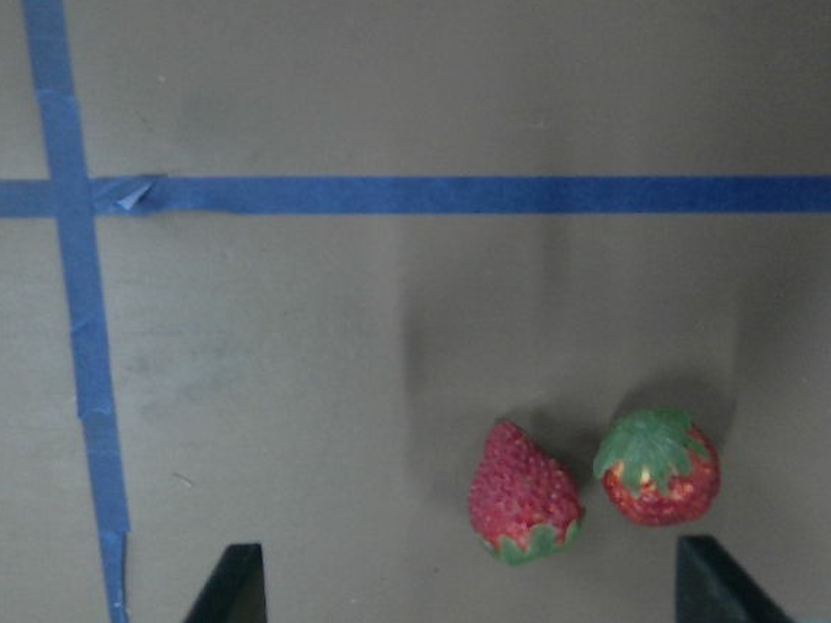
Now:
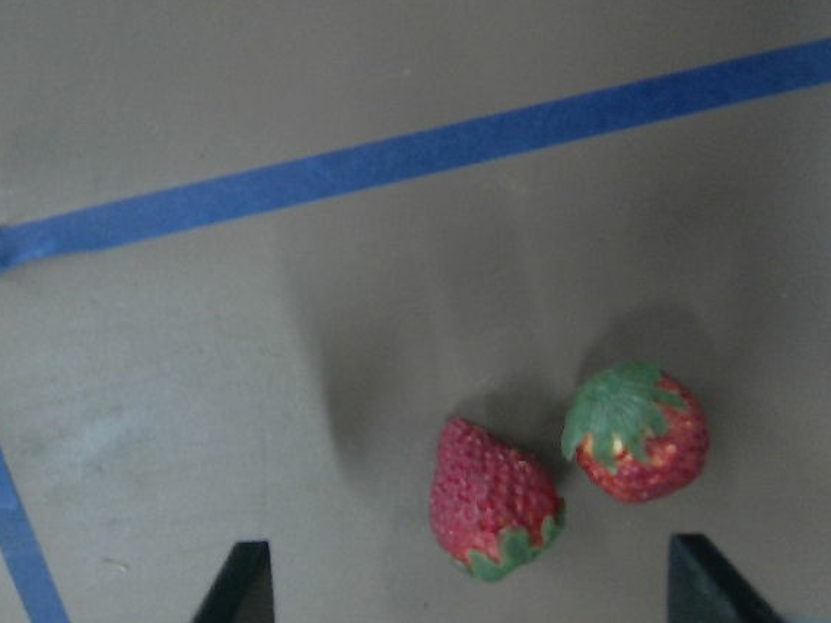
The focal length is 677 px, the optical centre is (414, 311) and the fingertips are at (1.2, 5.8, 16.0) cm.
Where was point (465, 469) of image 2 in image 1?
[511, 467]
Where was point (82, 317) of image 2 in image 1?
[210, 266]
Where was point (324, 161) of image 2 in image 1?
[451, 183]
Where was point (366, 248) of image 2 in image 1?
[467, 263]
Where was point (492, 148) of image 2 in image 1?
[595, 203]
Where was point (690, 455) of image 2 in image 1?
[702, 497]
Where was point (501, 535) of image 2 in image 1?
[533, 530]
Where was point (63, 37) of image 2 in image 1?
[257, 30]
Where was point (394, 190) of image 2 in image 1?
[504, 220]
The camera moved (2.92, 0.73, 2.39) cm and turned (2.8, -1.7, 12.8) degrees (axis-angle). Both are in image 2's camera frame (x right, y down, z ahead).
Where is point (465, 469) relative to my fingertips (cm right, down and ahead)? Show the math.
In image 1: (511, 467)
Lens distortion: small
Without the rotation = (511, 467) rotated by (-2.8, 1.7, -12.8) degrees = (569, 475)
Shift in x = 569 − 465 = 104 px
Pixels from centre = 569 − 414 = 155 px
Depth = (focal length × move right − pixels from centre × move ahead) ÷ shift = (677 × 2.92 − 155 × 2.39) ÷ 104 = (1976.84 − 370.45) ÷ 104 = 1606.39 ÷ 104 = 15.4 cm
Right of the camera = (x − centre x) × depth ÷ focal length = (465 − 414) × 15.4 ÷ 677 = 1.2 cm
Down from the camera = (y − centre y) × depth ÷ focal length = (469 − 311) × 15.4 ÷ 677 = 3.6 cm
Offset = (right, down, depth) − fingertips = (1.2, 3.6, 15.4) − (1.2, 5.8, 16.0) = (0.0, -2.2, -0.6) cm
Is that point where the fingertips would close? no
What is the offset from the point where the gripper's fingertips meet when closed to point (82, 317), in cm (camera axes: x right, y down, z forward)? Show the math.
In image 1: (210, 266)
Lens distortion: small
Without the rotation = (210, 266) rotated by (-2.8, 1.7, -12.8) degrees = (230, 343)
Shift in x = 230 − 82 = 148 px
Pixels from centre = 230 − 414 = -184 px
Depth = (focal length × move right − pixels from centre × move ahead) ÷ shift = (677 × 2.92 − (-184) × 2.39) ÷ 148 = (1976.84 − (-439.76)) ÷ 148 = 2416.6 ÷ 148 = 16.3 cm
Right of the camera = (x − centre x) × depth ÷ focal length = (82 − 414) × 16.3 ÷ 677 = -8.0 cm
Down from the camera = (y − centre y) × depth ÷ focal length = (317 − 311) × 16.3 ÷ 677 = 0.1 cm
Offset = (right, down, depth) − fingertips = (-8.0, 0.1, 16.3) − (1.2, 5.8, 16.0) = (-9.2, -5.7, 0.3) cm
Is that point where the fingertips would close? no
